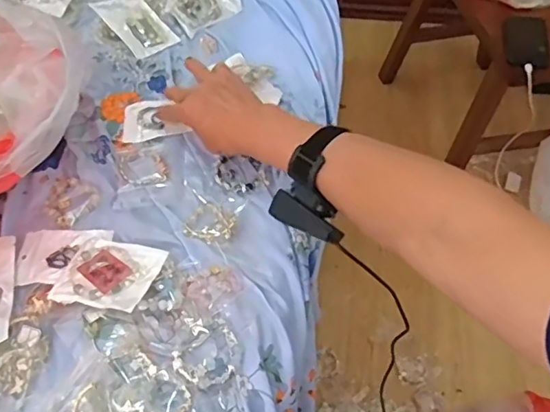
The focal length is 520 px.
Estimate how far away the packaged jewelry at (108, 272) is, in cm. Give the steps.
Edges: (48, 298), (168, 252)
Actual size ≈ 12.7 cm
Apparent size = sqrt((168 - 48)^2 + (298 - 252)^2) = 129 px
Depth = focal length * actual size / apparent size = 520 * 12.7 / 129 = 51.2 cm
